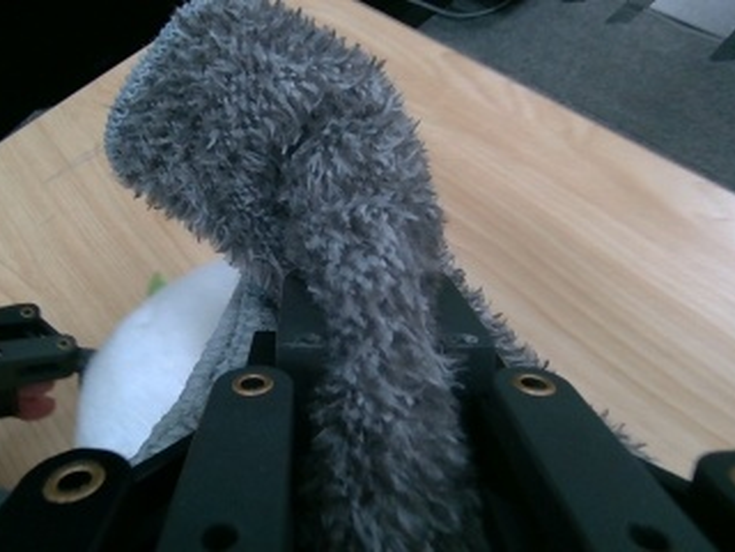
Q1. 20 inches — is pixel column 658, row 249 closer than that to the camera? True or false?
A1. True.

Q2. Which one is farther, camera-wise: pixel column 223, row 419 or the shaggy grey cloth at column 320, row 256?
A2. shaggy grey cloth at column 320, row 256

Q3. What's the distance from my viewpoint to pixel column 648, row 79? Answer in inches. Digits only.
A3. 48.5

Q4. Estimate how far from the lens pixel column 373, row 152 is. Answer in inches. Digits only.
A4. 3.6

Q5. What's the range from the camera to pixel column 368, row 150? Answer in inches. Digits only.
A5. 3.6

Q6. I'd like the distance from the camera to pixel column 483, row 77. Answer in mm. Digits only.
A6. 370

